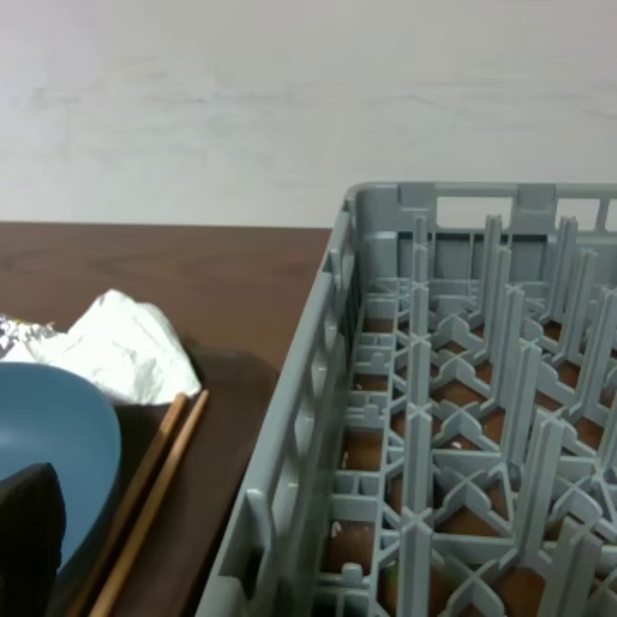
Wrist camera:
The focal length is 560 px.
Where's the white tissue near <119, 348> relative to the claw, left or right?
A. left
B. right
A
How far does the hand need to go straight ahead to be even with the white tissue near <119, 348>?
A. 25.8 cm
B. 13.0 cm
A
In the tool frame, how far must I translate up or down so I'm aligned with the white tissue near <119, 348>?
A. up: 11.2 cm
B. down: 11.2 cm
B
